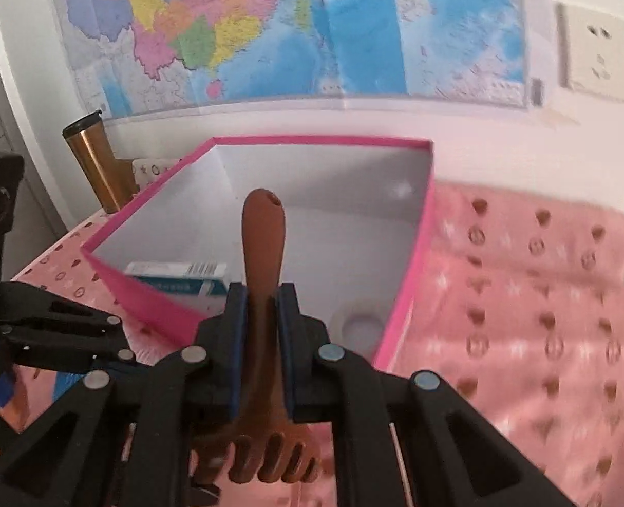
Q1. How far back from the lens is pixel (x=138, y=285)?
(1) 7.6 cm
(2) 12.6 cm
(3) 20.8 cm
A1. (3)

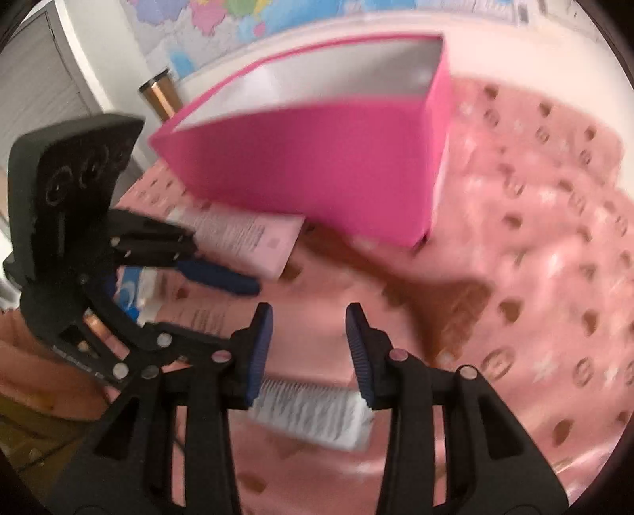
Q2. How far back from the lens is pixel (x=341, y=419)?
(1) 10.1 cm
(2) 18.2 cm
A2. (1)

